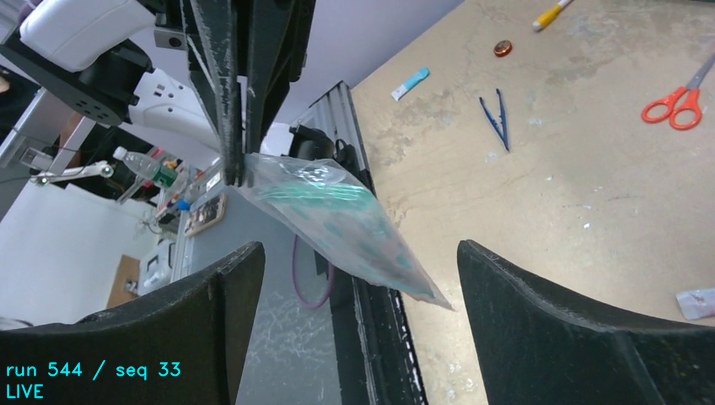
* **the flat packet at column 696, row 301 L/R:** Right.
